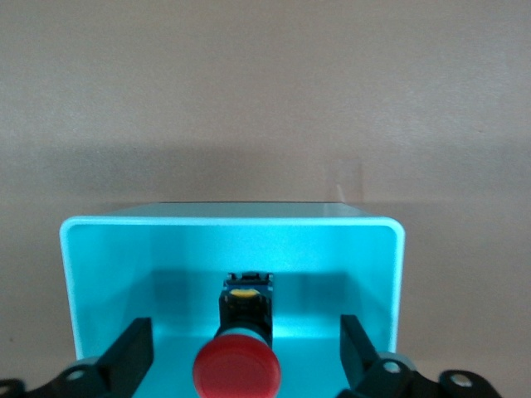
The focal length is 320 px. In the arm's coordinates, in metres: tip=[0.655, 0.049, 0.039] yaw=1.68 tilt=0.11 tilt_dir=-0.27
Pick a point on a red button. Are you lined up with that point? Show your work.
Red button: pixel (238, 368)
Spot straight below the gripper: (247, 324)
Gap right in the picture: about -0.002 m
Gap up in the picture: about -0.008 m
Picture right, in the arm's axes = (cos(yaw), sin(yaw)) = (cos(1.68), sin(1.68)) = (-0.109, 0.994)
Picture up, in the arm's axes = (-sin(yaw), cos(yaw)) = (-0.994, -0.109)
Move = gap right * picture right + gap up * picture up = -0.002 * (-0.109, 0.994) + (-0.008) * (-0.994, -0.109) = (0.008, -0.001) m
Target = tip + move = (0.655, 0.049) + (0.008, -0.001) = (0.663, 0.048) m
Length of the move = sqrt(0.008^2 + (-0.001)^2) = 0.008 m
Lined up (within 0.02 m)? 0.008 < 0.02, so yes
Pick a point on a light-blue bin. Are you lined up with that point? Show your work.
Light-blue bin: pixel (84, 274)
Spot straight below the gripper: (247, 324)
Gap right in the picture: about -0.074 m
Gap up in the picture: about 0.032 m
Picture right, in the arm's axes = (cos(yaw), sin(yaw)) = (cos(1.68), sin(1.68)) = (-0.109, 0.994)
Picture up, in the arm's axes = (-sin(yaw), cos(yaw)) = (-0.994, -0.109)
Move = gap right * picture right + gap up * picture up = -0.074 * (-0.109, 0.994) + 0.032 * (-0.994, -0.109) = (-0.024, -0.077) m
Target = tip + move = (0.655, 0.049) + (-0.024, -0.077) = (0.631, -0.028) m
Length of the move = sqrt((-0.024)^2 + (-0.077)^2) = 0.081 m
Lined up (within 0.02 m)? 0.081 >= 0.02, so no
